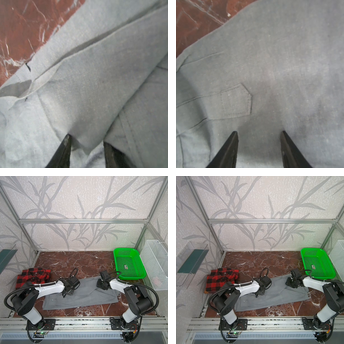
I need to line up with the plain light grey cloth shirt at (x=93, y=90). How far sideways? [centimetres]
0.8 cm to the right

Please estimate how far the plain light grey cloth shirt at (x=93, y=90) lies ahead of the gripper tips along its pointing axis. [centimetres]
about 1.5 cm

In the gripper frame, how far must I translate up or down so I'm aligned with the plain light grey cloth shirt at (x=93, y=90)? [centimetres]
4.4 cm up

